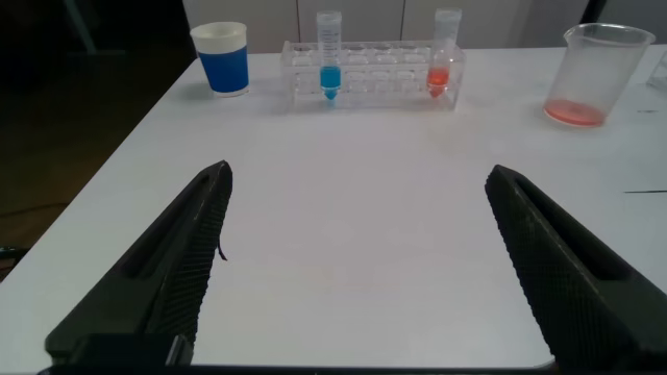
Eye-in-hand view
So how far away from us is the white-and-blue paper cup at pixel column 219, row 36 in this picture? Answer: 0.449 meters
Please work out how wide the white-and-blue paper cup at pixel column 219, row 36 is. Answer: 0.065 meters
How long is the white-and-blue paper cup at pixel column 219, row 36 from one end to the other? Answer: 0.109 meters
